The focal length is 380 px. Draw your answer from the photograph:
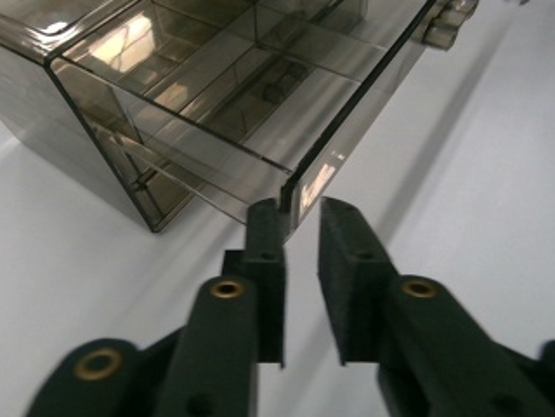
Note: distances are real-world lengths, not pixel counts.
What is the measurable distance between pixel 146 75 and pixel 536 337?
19.3cm

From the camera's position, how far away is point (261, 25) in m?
0.198

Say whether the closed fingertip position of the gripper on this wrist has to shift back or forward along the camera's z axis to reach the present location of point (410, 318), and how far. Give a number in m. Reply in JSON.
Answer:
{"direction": "back", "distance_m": 0.053}

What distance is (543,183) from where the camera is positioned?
0.202 meters

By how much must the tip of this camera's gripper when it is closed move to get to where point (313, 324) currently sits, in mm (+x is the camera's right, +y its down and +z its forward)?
(11, 43, 53)

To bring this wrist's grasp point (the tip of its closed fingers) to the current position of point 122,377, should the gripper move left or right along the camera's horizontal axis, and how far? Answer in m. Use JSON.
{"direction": "left", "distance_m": 0.026}

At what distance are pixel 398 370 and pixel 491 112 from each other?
21.7cm

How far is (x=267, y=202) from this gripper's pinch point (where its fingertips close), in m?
0.022

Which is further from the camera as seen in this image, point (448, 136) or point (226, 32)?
point (448, 136)

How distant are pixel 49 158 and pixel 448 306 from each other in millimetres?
235

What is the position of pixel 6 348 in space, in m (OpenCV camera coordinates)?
(-0.125, 0.064, 0.167)

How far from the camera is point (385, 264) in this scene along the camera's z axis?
0.239 ft

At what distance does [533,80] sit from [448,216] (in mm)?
127

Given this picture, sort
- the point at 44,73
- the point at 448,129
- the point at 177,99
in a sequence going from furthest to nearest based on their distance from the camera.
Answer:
the point at 448,129 > the point at 177,99 > the point at 44,73

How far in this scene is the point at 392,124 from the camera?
233mm

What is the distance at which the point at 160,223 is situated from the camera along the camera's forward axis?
7.69 inches

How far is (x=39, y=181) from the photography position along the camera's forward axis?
223 millimetres

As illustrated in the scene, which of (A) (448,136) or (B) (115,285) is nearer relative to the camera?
(B) (115,285)

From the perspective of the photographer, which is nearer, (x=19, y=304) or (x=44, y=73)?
(x=44, y=73)

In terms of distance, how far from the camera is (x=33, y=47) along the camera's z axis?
115 millimetres

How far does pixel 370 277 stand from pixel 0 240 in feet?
0.698

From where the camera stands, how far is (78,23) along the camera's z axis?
0.122 metres

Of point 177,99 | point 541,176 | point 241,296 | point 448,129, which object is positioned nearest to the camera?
point 241,296

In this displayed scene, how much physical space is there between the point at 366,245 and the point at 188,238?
0.134 metres

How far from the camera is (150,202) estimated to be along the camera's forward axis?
7.11 inches

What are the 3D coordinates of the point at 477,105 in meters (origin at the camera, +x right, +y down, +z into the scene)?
(0.124, -0.064, 0.238)

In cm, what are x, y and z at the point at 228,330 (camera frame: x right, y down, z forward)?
(-0.8, 1.9, 5.8)
